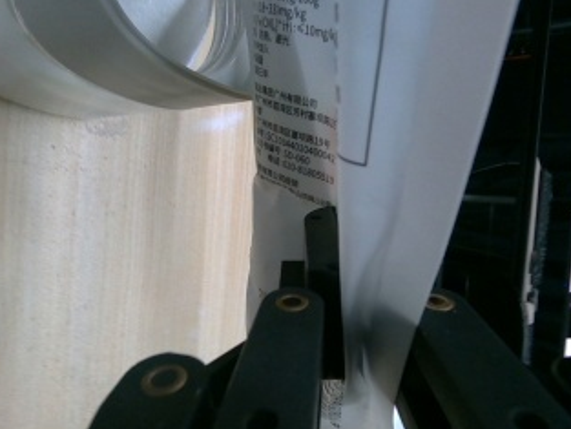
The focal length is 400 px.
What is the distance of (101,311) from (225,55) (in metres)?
0.139

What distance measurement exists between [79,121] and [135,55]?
104 millimetres

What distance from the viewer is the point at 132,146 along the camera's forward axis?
0.208 metres

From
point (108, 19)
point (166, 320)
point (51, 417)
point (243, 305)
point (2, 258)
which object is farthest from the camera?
point (243, 305)

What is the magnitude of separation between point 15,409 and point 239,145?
18.4 cm

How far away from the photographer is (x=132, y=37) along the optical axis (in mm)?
92

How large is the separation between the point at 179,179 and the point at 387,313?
0.612 feet

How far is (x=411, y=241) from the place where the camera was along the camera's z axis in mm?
62

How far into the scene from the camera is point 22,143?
0.168 metres

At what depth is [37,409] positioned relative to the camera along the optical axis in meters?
0.182

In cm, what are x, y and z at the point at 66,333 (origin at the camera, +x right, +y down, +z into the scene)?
(-10.1, 5.5, 18.9)

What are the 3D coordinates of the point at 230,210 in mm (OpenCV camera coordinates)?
(-37, -2, 271)

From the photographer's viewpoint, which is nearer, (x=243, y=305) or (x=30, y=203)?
(x=30, y=203)

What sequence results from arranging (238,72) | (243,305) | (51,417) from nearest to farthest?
(238,72), (51,417), (243,305)

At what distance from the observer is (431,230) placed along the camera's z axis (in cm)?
5.9

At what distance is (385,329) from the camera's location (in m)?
0.070

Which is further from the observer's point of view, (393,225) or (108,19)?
(108,19)

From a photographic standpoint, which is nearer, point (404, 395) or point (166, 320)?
point (404, 395)

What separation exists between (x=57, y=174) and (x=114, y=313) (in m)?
0.075

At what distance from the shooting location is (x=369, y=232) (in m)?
0.065

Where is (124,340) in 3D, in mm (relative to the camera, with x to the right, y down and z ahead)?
(-85, 67, 214)

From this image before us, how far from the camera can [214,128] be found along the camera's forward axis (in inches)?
9.93

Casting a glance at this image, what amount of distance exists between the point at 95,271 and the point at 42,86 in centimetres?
9.2
